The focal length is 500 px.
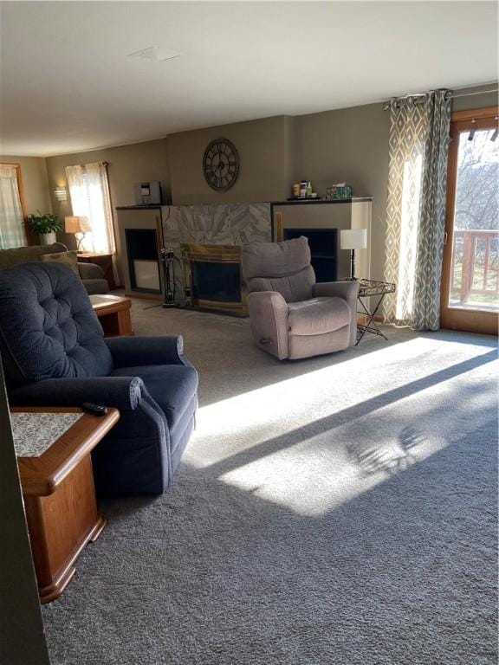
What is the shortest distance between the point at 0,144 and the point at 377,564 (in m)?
7.63

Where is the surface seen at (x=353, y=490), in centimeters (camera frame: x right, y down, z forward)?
(50, 76, 242)

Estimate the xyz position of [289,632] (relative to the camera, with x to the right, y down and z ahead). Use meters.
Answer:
(0.13, 0.97, 1.63)

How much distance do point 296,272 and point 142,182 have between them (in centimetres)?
402

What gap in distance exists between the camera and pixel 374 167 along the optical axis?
17.6ft

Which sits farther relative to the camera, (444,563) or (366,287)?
(366,287)

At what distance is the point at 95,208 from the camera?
8641 mm

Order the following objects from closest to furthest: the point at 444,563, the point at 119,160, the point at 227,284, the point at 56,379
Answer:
1. the point at 444,563
2. the point at 56,379
3. the point at 227,284
4. the point at 119,160

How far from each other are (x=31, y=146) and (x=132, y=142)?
1561mm

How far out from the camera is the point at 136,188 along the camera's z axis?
743 cm

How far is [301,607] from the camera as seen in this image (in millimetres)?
1734

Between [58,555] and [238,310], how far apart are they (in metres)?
4.77

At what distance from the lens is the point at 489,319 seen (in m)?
4.96

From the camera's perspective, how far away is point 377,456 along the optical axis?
2734mm

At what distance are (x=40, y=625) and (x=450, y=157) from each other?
5.27 metres

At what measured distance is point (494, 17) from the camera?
2750 mm

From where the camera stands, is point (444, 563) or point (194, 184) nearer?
point (444, 563)

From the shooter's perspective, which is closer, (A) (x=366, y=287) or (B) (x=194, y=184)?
(A) (x=366, y=287)

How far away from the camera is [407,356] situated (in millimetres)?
4438

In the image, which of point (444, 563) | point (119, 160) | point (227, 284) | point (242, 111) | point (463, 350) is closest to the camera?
point (444, 563)

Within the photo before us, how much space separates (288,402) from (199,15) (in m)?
2.38

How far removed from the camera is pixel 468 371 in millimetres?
3984

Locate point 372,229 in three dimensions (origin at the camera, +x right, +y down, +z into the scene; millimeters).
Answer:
(1356, -1137, 5520)
